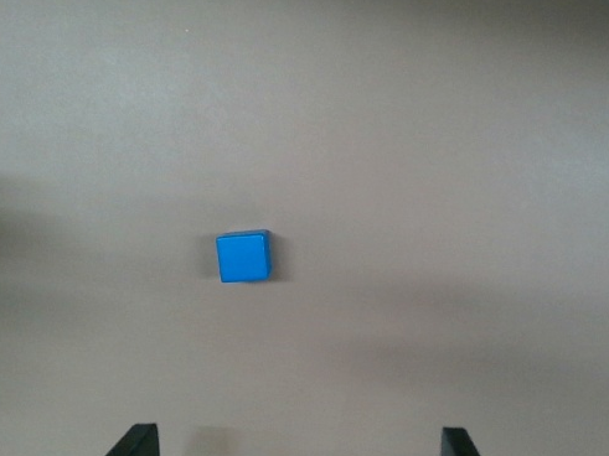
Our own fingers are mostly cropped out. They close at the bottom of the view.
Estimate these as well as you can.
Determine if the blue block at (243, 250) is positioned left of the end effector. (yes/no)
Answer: Yes.
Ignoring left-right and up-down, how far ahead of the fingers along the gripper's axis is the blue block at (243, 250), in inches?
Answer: Approx. 13.6 inches.
